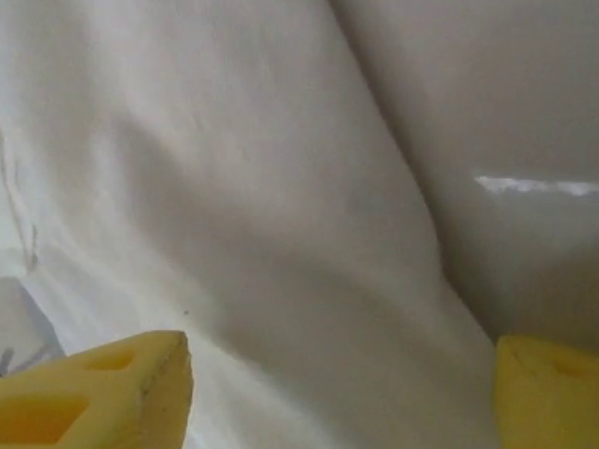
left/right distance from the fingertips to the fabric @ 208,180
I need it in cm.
From here, 2.5 centimetres to the left.
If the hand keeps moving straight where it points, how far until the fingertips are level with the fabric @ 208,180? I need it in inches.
About 1.2 inches along the axis.
